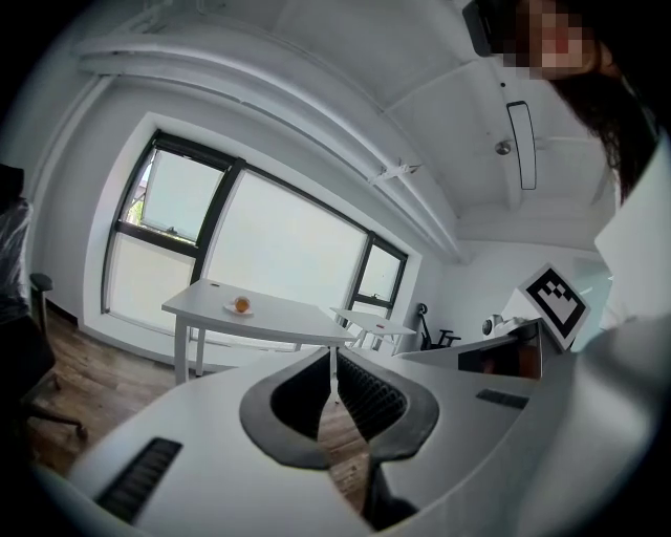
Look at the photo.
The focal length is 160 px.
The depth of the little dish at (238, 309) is 2 ft.
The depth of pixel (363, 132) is 3 ft.
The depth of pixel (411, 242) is 7 ft.
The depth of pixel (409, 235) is 6 ft.
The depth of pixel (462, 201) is 8 ft.
